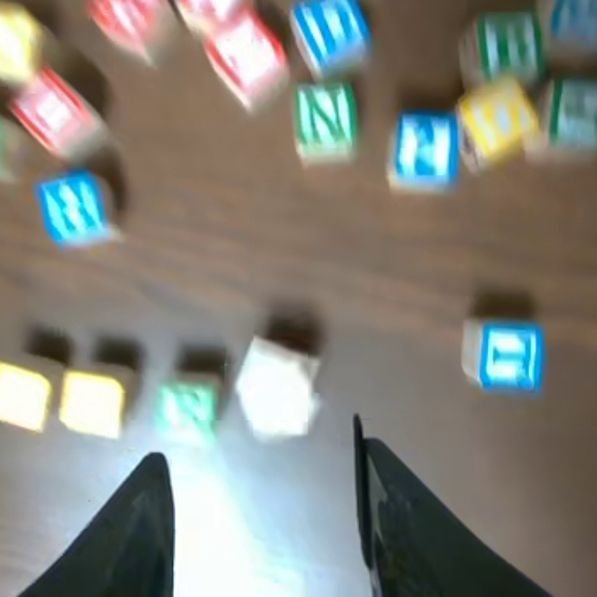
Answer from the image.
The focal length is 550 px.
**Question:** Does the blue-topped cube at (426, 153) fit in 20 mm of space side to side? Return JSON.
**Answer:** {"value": false}

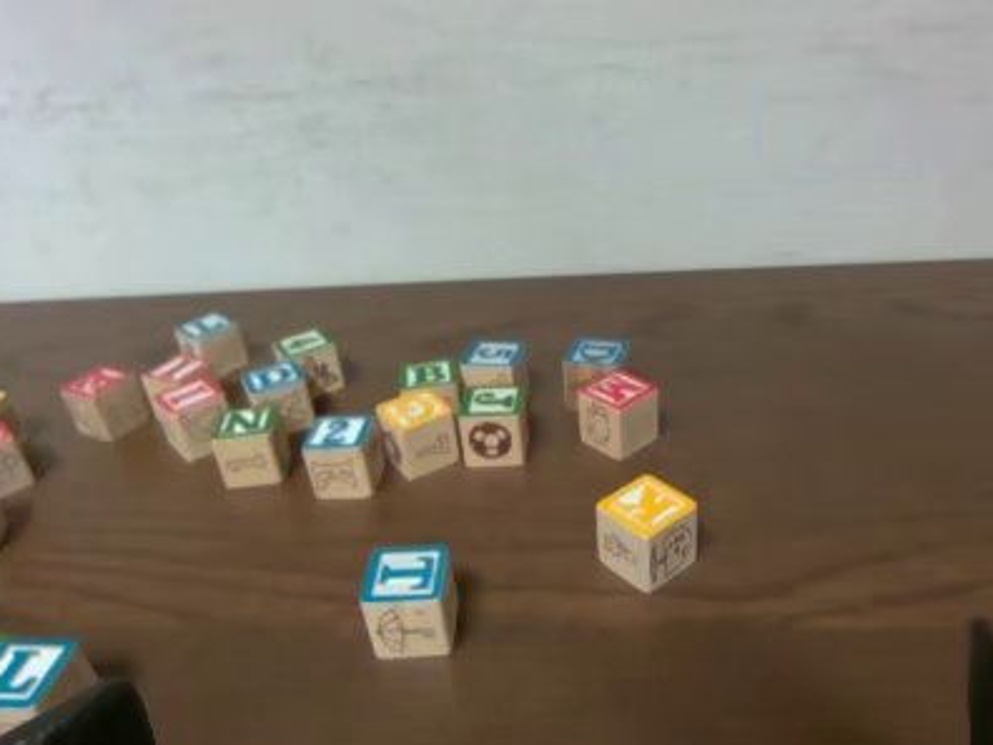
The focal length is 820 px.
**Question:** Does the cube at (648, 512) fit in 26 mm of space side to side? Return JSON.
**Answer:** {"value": false}

